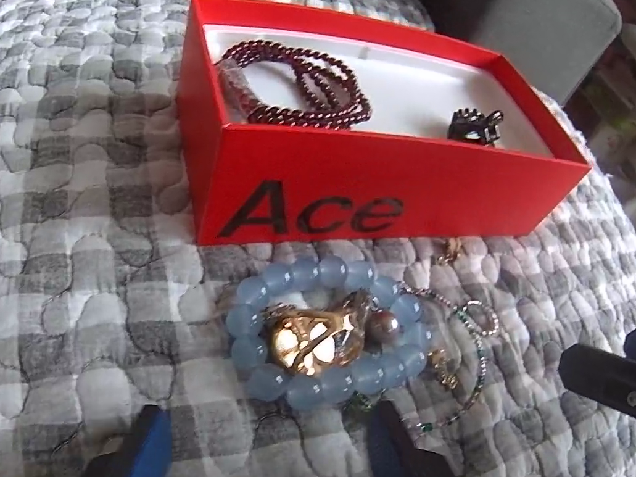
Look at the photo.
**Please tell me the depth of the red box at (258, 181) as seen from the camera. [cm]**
About 14.3cm.

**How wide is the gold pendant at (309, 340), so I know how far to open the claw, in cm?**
About 2.0cm.

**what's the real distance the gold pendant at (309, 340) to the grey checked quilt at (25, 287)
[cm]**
About 9.7cm.

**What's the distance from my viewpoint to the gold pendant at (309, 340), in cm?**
About 14.7cm.

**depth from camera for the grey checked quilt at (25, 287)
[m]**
About 0.137m.

